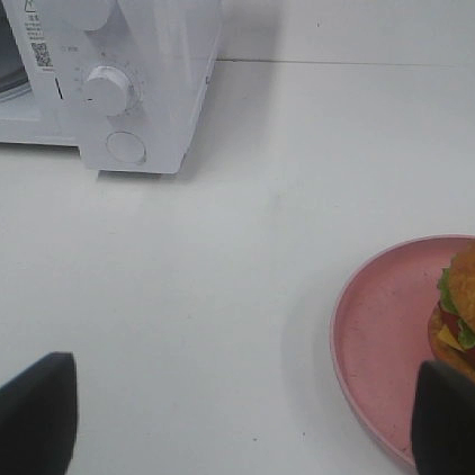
How far does the TCP still need to travel forward to reach the level of the pink plate at column 385, row 326, in cm? Use a full sentence. -> Counting only the direction the gripper points, the pink plate at column 385, row 326 is ahead of the jaw tips by 26.7 centimeters.
How much do the fingers need to go left or right to get in line with the pink plate at column 385, row 326, in cm? Use a full sentence. -> Compared with the fingertips, the pink plate at column 385, row 326 sits off to the side by 10.5 centimeters right.
